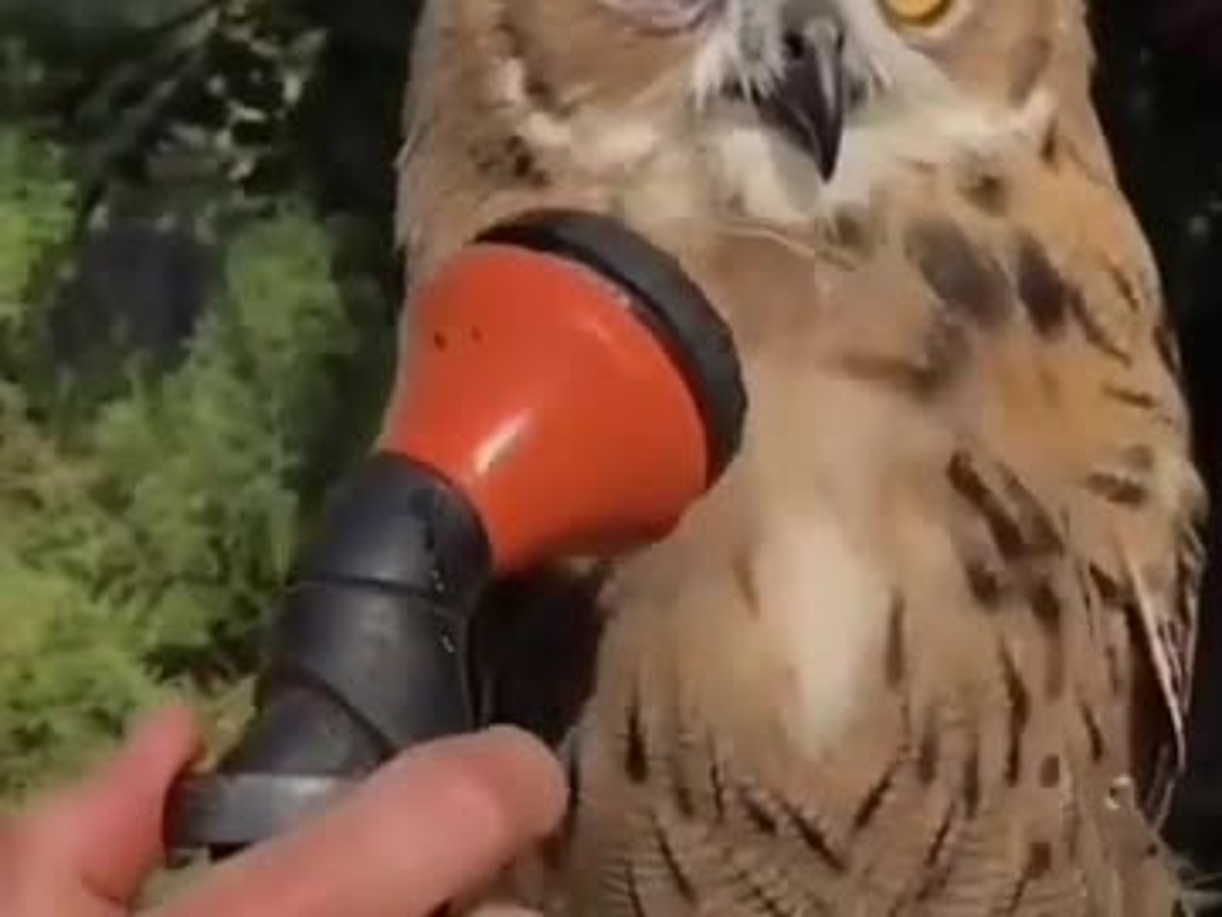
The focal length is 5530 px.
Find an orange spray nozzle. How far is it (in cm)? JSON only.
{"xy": [473, 497], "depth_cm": 107.8}
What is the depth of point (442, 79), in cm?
150.2
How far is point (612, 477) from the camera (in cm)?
109.4
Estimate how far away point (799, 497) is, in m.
1.447
